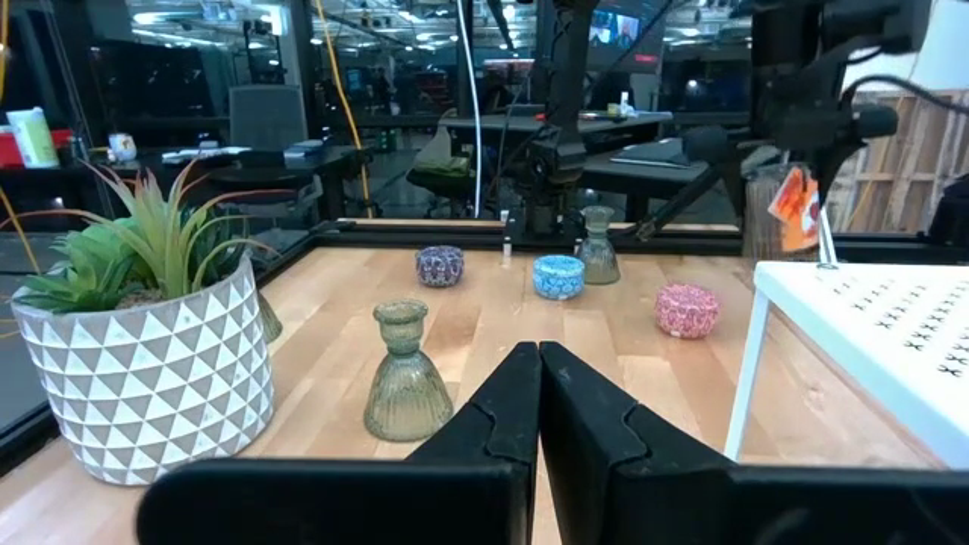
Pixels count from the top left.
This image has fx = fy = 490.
Question: Getting the pink holder at (688, 308) to the potted plant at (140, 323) means moving it which way on screen, right or left?
Answer: left

Question: which direction does the speckled purple holder at (439, 258) need to be dragged to reach the pink holder at (688, 308), right or left?
Answer: right

Question: width of the pink holder at (688, 308) more than 10 cm?
Answer: no

Question: Reply with right or left: which side of the potted plant is the blue holder at (556, 274) on in the image?
Answer: right

Question: Considering the gripper fingers open to 4 cm, is the blue holder at (556, 274) too wide to fit between them?
Answer: yes

